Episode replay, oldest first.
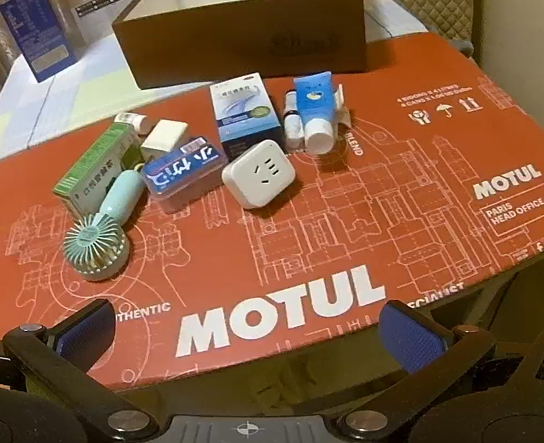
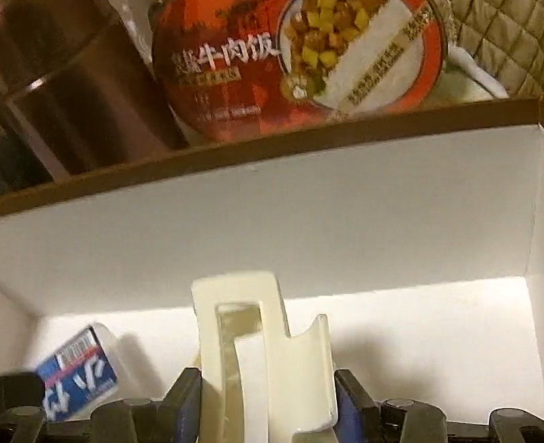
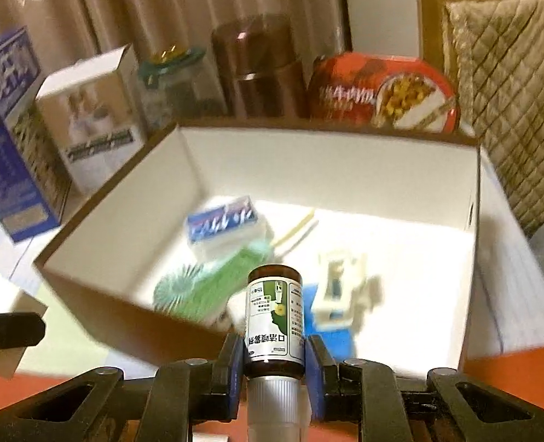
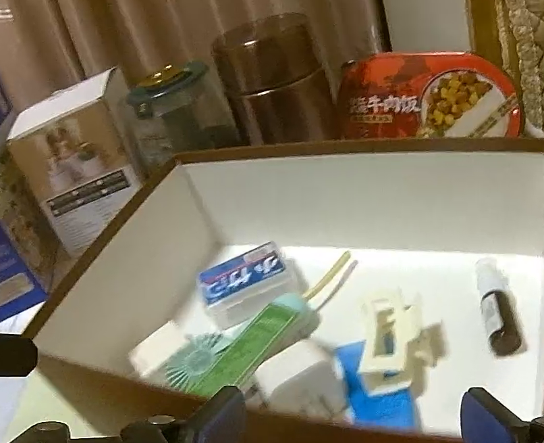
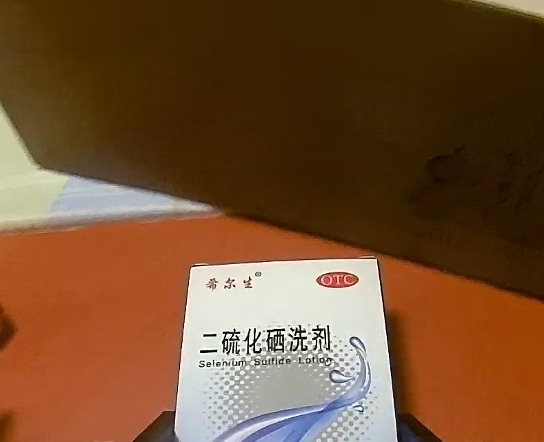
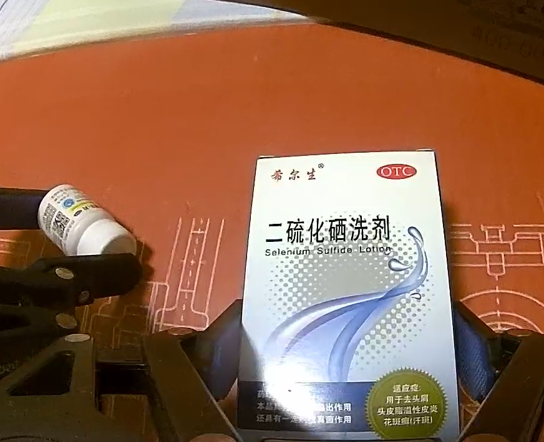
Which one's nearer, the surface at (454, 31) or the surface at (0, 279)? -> The surface at (0, 279).
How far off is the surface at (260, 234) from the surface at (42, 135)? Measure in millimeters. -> 197 millimetres.
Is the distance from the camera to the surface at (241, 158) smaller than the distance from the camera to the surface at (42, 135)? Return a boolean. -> True
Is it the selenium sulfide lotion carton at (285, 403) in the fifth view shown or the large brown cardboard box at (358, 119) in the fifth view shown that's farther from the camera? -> The large brown cardboard box.
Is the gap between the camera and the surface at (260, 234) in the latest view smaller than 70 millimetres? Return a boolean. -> False
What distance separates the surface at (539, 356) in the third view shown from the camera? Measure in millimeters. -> 287 millimetres.
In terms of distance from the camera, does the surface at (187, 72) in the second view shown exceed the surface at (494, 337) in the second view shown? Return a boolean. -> True
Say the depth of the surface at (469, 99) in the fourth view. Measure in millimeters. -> 489 millimetres.
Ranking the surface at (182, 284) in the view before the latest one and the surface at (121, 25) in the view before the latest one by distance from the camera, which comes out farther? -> The surface at (182, 284) in the view before the latest one.
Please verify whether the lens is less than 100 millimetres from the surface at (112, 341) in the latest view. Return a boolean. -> False
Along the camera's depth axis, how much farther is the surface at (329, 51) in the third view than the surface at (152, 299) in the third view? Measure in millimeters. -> 1013 millimetres.
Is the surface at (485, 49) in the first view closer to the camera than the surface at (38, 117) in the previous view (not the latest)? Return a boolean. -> False
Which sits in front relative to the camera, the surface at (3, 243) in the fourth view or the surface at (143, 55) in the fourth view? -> The surface at (3, 243) in the fourth view.
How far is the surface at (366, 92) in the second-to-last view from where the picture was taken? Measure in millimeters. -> 155 millimetres.
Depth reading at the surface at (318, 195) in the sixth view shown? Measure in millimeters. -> 140 millimetres.
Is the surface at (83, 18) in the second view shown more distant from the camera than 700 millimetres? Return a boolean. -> False
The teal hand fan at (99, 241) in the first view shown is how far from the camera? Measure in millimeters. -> 359 millimetres.
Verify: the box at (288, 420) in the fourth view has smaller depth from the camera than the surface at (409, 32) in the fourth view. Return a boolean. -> True
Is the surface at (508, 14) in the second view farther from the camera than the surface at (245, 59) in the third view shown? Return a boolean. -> False
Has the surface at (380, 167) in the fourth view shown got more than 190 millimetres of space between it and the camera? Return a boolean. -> True
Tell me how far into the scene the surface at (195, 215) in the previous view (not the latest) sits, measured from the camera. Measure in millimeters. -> 245 millimetres.
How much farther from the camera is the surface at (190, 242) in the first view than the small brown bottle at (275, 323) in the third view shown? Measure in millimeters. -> 251 millimetres.
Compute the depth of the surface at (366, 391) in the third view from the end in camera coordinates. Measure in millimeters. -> 333 millimetres.
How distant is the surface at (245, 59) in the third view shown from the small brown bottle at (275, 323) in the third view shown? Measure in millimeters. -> 422 millimetres.
